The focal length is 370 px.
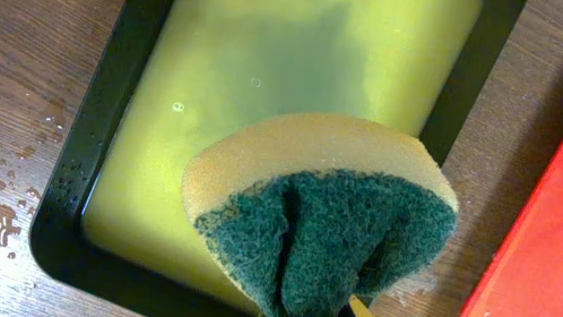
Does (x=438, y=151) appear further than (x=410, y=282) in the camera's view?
No

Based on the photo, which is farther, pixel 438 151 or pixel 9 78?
pixel 9 78

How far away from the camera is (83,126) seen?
0.204 meters

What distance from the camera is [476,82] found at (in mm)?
197

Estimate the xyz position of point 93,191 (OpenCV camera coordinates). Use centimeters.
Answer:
(-11.7, 2.1, 23.9)

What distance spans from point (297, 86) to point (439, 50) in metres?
0.093

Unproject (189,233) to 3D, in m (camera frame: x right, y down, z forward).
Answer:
(-0.059, 0.049, 0.243)

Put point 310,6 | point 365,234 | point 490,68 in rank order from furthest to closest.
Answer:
point 310,6 → point 490,68 → point 365,234

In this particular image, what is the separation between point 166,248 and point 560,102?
0.278 meters

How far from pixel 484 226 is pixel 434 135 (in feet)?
0.266

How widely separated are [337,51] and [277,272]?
186 mm

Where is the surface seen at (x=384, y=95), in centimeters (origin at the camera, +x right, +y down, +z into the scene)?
(6.6, -4.0, 23.1)

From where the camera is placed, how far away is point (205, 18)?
9.05 inches

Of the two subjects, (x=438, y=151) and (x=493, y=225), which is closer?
(x=438, y=151)

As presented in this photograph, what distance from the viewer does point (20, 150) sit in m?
0.243

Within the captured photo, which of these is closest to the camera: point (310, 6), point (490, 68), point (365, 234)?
point (365, 234)

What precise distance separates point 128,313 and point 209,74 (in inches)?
6.60

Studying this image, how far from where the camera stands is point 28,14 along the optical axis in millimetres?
236

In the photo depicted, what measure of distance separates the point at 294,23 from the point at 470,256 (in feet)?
0.641

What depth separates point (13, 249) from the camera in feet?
0.818

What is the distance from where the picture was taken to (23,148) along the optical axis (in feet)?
0.796

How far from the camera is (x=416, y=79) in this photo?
22.9 cm

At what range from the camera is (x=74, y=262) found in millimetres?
224
